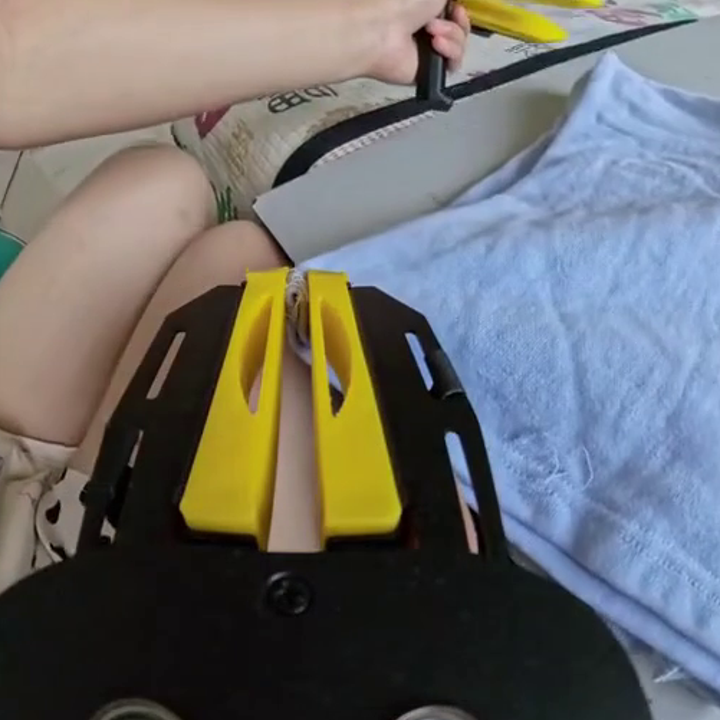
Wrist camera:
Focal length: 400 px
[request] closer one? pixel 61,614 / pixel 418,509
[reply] pixel 61,614
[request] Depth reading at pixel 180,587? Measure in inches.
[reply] 1.9
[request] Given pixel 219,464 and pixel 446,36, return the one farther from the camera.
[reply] pixel 446,36
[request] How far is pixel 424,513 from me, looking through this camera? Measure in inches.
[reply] 2.7
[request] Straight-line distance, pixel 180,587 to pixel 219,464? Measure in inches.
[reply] 1.0
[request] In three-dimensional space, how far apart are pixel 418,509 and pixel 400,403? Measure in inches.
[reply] 0.9
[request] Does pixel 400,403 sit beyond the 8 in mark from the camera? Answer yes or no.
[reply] No
